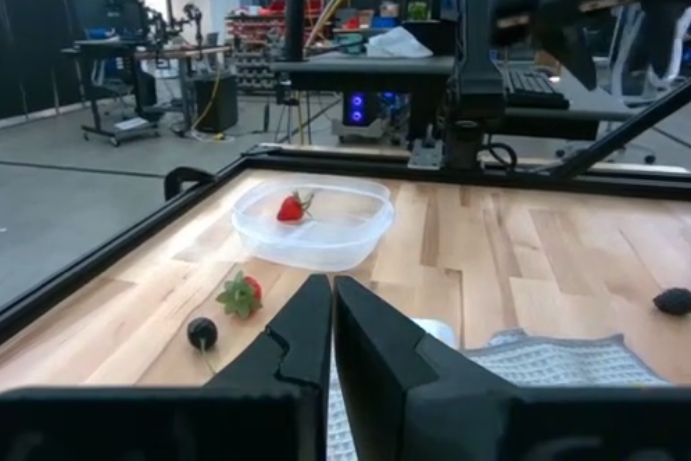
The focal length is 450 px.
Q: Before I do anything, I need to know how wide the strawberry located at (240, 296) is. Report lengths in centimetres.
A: Roughly 3.7 centimetres.
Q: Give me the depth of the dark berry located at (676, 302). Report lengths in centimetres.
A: About 38.7 centimetres from the camera.
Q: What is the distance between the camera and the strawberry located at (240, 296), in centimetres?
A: 39.7 centimetres.
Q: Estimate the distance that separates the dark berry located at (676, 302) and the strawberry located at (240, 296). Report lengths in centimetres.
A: Looks like 38.0 centimetres.
